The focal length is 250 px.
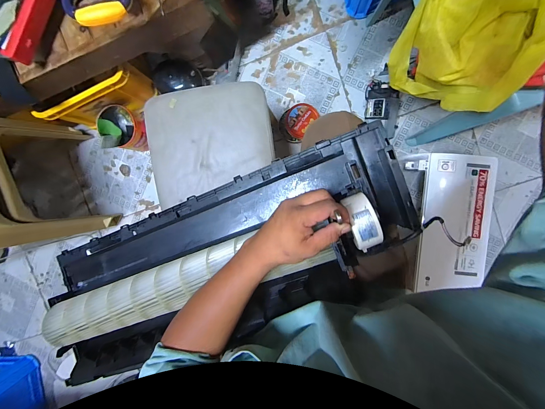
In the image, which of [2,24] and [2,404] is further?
[2,404]

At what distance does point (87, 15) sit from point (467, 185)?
3.587 ft

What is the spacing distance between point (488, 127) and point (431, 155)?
0.37 meters

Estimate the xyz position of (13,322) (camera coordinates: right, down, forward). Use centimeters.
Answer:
(-133.1, 60.3, 127.3)

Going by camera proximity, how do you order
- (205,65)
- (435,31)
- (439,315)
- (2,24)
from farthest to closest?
(205,65) → (2,24) → (435,31) → (439,315)

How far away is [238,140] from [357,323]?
1.437 ft

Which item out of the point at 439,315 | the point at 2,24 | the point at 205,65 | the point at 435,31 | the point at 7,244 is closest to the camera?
the point at 439,315

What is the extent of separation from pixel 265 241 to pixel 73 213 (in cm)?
122.2

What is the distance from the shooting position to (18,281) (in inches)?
47.95

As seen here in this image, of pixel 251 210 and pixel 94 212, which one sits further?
pixel 94 212

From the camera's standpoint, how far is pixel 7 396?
1.12 metres

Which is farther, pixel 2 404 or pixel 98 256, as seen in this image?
pixel 2 404

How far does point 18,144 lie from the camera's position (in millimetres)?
1148

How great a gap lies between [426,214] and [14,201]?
1.26 meters

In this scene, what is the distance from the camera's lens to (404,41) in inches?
22.78

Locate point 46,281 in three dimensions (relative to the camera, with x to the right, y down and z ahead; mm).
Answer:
(-1097, 372, 1202)

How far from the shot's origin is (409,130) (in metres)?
0.97

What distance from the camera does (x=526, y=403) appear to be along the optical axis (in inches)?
6.24

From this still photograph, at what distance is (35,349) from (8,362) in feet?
0.34

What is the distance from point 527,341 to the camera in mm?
186

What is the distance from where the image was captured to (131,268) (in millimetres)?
589

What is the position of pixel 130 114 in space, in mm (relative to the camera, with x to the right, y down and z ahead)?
(-534, -339, 935)

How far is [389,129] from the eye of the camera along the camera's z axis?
2.930 feet
